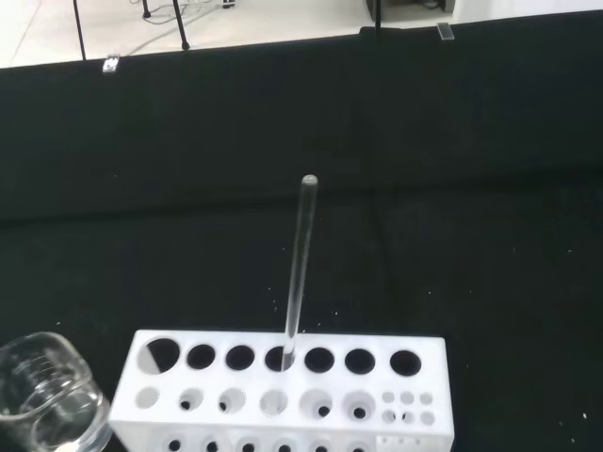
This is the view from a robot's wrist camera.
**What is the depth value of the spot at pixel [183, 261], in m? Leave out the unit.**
0.593

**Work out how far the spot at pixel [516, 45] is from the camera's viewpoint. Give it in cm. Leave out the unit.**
83.2

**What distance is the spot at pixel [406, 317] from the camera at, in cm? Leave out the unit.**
53.1

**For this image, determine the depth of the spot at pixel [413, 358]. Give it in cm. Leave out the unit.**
40.7

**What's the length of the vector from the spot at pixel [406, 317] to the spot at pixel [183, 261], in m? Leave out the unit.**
0.232

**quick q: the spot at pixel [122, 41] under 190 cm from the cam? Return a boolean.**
false

